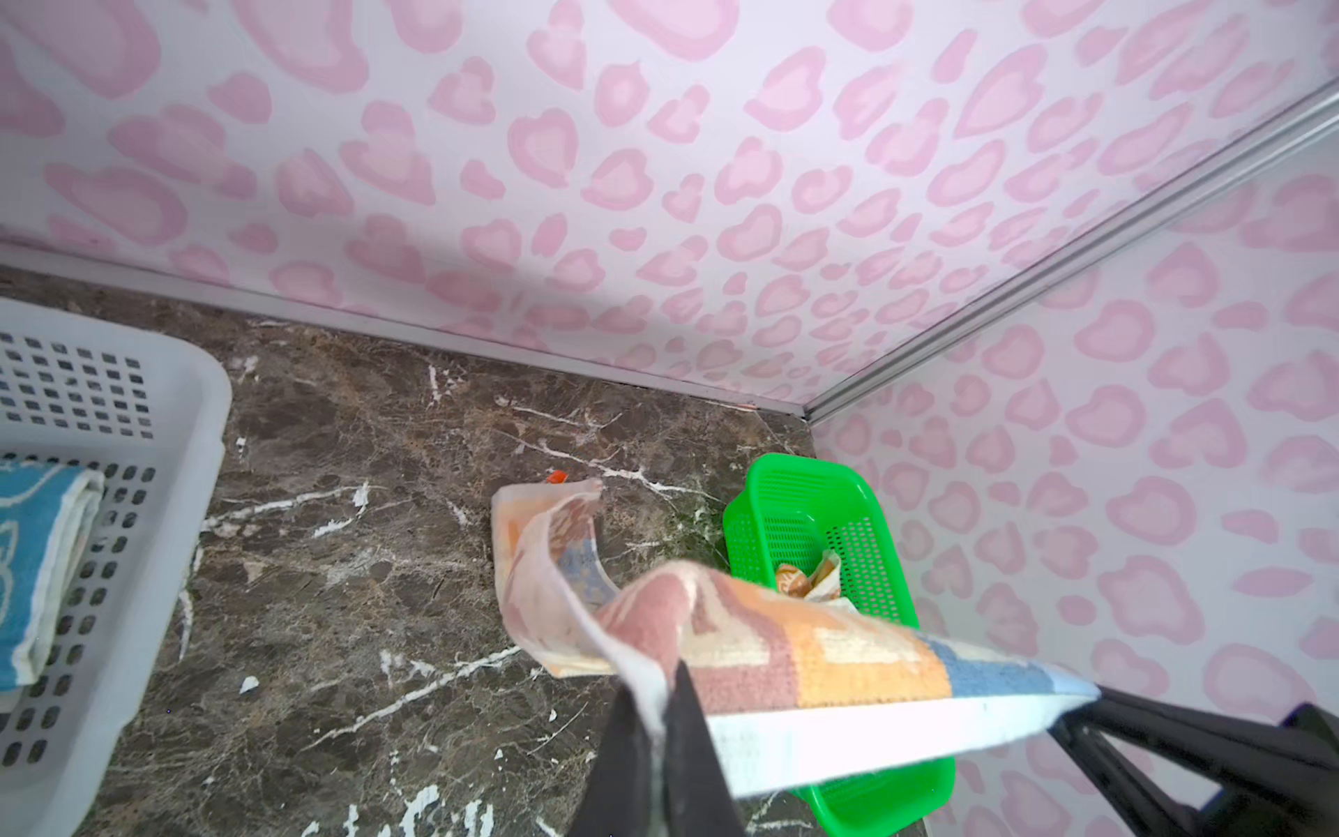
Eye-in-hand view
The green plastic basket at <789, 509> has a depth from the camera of 0.715 metres.
